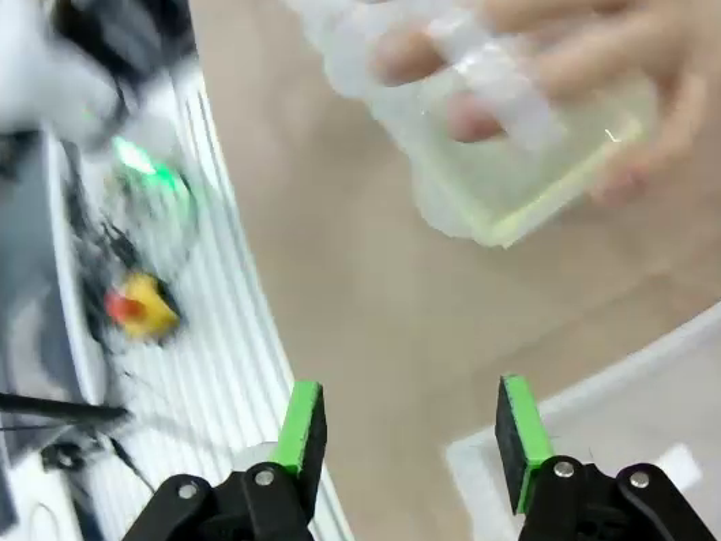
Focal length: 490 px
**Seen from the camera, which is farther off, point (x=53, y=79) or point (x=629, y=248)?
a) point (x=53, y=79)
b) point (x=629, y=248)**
a) point (x=53, y=79)

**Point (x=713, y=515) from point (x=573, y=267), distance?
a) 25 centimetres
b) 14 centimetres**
a) 25 centimetres

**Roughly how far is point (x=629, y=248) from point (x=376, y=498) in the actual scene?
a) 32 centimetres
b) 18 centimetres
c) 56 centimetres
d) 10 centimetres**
a) 32 centimetres

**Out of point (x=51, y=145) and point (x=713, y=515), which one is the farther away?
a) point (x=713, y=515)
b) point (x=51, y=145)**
b) point (x=51, y=145)

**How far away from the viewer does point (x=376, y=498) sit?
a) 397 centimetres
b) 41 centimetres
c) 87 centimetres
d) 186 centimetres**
b) 41 centimetres

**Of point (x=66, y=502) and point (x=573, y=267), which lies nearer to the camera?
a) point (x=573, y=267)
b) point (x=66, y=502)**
a) point (x=573, y=267)

